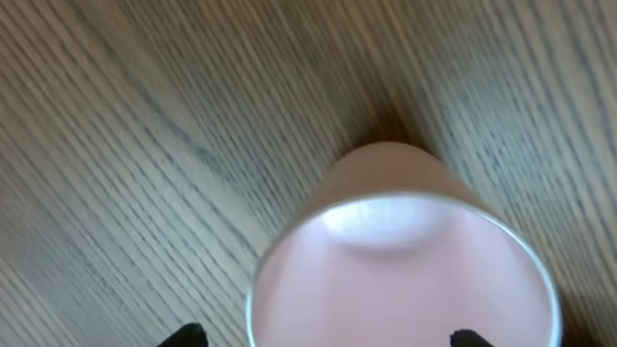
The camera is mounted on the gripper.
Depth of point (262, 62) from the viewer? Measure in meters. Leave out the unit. 0.176
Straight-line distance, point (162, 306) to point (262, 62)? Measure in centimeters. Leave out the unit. 12.6
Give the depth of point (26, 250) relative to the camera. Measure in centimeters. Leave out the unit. 21.8
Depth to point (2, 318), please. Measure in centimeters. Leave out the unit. 23.4
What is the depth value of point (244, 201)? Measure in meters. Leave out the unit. 0.195
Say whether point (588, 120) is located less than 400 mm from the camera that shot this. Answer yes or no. Yes.
